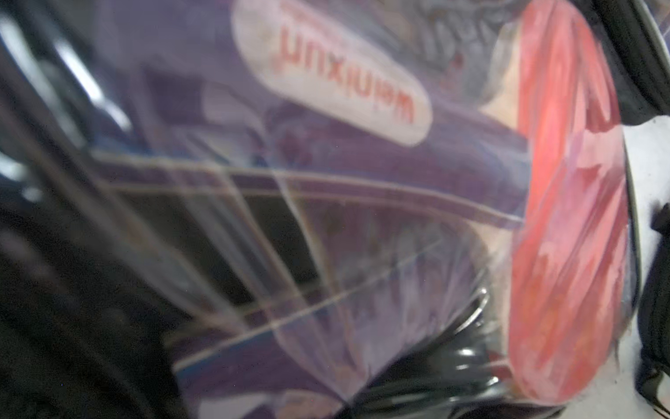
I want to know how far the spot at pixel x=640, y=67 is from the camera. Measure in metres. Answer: 0.191 m.
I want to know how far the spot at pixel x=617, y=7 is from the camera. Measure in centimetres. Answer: 18.3 cm.
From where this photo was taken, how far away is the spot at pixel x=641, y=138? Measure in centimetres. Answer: 22.8 cm.
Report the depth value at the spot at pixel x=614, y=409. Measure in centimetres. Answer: 20.6 cm.
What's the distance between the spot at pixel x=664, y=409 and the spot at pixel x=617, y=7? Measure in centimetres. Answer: 25.8 cm.
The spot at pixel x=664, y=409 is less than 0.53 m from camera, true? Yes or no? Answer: Yes.
